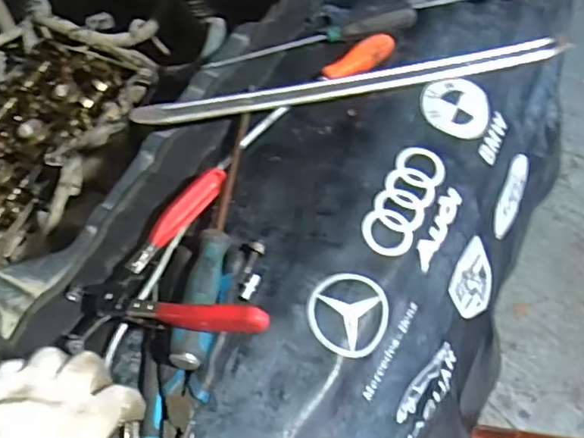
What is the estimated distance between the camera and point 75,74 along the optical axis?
0.927 m

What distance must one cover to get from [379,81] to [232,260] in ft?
0.864

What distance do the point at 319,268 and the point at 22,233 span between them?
0.467 meters

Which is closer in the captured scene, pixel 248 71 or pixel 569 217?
pixel 248 71

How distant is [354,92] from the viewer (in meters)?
0.637

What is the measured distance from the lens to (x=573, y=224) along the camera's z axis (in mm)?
1788

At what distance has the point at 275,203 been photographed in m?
0.584

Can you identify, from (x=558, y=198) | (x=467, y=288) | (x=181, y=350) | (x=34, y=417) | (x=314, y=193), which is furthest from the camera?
(x=558, y=198)

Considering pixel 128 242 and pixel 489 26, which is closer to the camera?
pixel 128 242

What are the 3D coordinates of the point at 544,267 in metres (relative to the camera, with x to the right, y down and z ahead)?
(0.684, 0.133, 1.648)

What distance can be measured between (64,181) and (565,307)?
53.42 inches

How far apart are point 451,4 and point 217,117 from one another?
312 mm

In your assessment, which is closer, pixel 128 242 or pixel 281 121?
pixel 128 242

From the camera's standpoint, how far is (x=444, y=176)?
60.4cm

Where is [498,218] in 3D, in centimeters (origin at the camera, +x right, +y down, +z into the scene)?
(23.5, 0.0, 69.0)

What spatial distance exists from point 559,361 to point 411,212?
117.8 cm

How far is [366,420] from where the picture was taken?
0.536 metres

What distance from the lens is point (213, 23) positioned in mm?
844

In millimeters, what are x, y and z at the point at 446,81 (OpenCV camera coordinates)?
(166, -148, 649)

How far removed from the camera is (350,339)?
0.522 meters

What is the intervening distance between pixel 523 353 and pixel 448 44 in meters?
1.128

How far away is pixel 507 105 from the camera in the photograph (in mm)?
689

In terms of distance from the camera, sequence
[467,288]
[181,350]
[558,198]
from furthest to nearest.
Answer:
1. [558,198]
2. [467,288]
3. [181,350]
